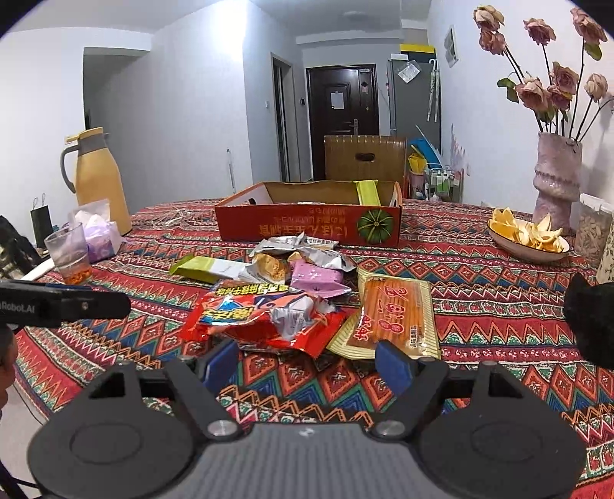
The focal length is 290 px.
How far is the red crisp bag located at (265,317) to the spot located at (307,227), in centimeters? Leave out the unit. 25.0
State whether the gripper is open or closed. Open
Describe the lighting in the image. Bright indoor lighting
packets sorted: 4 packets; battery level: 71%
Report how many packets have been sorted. 4 packets
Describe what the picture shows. A gripper faces a table with a patterned cloth, holding a pile of snack packets, an open red box, a yellow jug and a vase of pink flowers in a white-walled room.
